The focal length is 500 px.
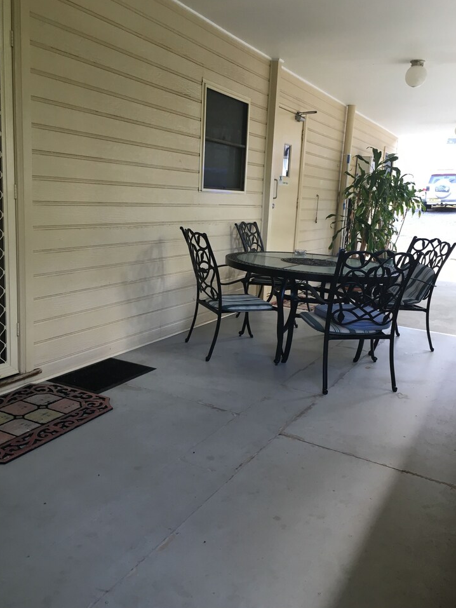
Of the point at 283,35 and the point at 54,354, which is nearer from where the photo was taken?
the point at 54,354

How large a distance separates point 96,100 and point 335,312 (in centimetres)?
194

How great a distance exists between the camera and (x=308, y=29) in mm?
4087

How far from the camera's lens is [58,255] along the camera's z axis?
2905 mm

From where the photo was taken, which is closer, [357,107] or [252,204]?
[252,204]

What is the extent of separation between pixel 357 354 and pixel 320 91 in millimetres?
3792

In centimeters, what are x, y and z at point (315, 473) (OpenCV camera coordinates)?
(37, 72, 212)

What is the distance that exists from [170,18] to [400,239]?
10.3m

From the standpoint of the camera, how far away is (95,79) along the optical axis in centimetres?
299

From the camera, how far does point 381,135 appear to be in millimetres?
8470

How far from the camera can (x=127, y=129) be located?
3279mm

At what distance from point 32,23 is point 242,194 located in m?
2.49

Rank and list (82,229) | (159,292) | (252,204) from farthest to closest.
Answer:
(252,204), (159,292), (82,229)

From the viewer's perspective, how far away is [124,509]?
181cm

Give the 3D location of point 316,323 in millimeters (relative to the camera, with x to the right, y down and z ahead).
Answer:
(557, 120, 3133)

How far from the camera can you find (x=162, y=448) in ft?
7.39

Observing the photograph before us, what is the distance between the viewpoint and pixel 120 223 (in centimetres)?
334

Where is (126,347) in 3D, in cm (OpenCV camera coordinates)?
(-73, 31, 357)

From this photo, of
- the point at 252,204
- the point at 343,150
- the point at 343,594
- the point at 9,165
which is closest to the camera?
the point at 343,594

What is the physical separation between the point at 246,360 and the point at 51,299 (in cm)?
136

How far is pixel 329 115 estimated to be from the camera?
642cm

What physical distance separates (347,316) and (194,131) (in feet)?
6.24

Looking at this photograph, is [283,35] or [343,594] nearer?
[343,594]
